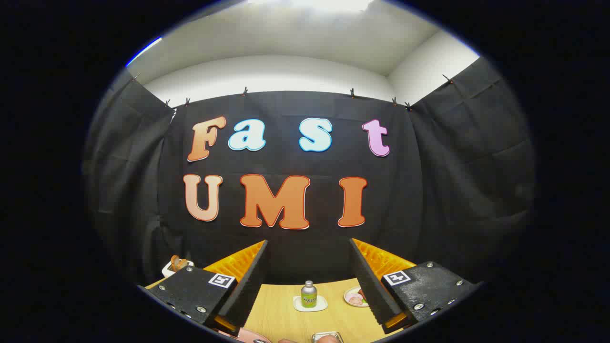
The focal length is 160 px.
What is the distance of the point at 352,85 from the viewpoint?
1.48 metres

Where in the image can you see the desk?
[281, 314]

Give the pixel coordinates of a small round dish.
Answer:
(354,297)

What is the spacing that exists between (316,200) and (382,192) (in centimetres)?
39.7

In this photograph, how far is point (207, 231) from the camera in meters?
0.72

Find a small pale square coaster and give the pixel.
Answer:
(321,306)

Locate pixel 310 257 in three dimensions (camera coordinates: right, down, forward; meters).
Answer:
(0.006, 0.488, 0.733)

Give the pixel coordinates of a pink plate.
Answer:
[243,333]

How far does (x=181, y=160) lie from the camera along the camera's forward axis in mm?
759

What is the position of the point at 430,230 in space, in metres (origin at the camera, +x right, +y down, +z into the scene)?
(0.747, 0.370, 0.687)

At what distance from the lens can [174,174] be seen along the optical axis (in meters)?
0.73

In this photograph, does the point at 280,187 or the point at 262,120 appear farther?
the point at 262,120

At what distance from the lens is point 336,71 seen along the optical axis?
1.49m

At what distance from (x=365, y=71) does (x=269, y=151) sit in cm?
200.9

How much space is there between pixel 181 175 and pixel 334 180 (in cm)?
94.3

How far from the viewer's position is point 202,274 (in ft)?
0.20

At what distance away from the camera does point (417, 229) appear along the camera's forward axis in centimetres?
77.8

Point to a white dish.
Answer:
(171,267)

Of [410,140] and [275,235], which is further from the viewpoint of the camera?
[410,140]

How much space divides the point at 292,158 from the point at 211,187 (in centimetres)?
49.3

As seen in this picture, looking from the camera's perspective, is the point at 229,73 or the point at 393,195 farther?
the point at 229,73

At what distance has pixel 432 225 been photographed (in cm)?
68.1
